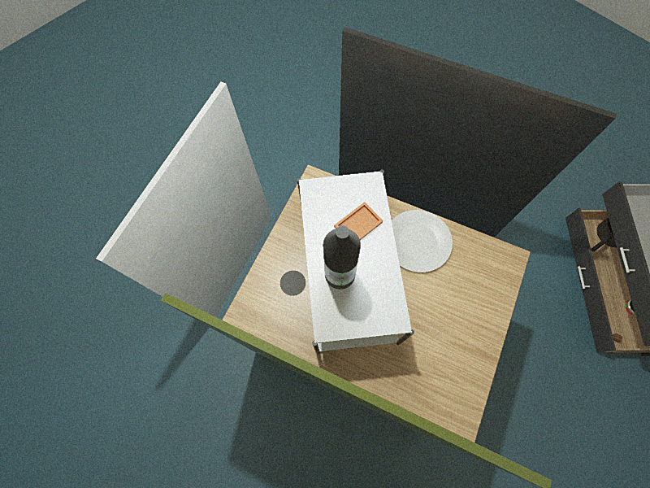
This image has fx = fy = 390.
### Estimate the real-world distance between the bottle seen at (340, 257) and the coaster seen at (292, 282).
1.7 feet

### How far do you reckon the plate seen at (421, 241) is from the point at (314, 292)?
1.6 feet

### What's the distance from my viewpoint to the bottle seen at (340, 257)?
2.8 feet

